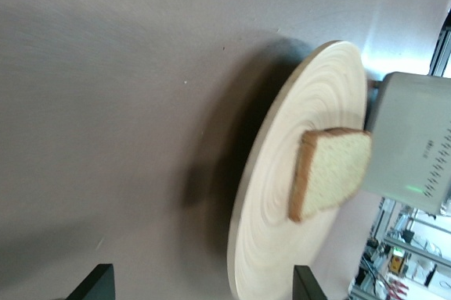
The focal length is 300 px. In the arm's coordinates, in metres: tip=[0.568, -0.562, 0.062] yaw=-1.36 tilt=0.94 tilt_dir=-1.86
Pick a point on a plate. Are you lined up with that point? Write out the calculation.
Plate: pixel (323, 94)
Spot straight below the gripper: (130, 233)
Gap right in the picture ≈ 0.238 m
Gap up in the picture ≈ 0.047 m
Picture right, in the arm's axes = (cos(yaw), sin(yaw)) = (cos(-1.36), sin(-1.36)) = (0.209, -0.978)
Picture up, in the arm's axes = (-sin(yaw), cos(yaw)) = (0.978, 0.209)
Move = gap right × picture right + gap up × picture up = 0.238 × (0.209, -0.978) + 0.047 × (0.978, 0.209) = (0.096, -0.223) m
Target = tip + move = (0.568, -0.562) + (0.096, -0.223) = (0.664, -0.785) m
Length of the move = √(0.096² + (-0.223)²) = 0.243 m
Lined up (within 0.02 m)? 0.243 ≥ 0.02, so no
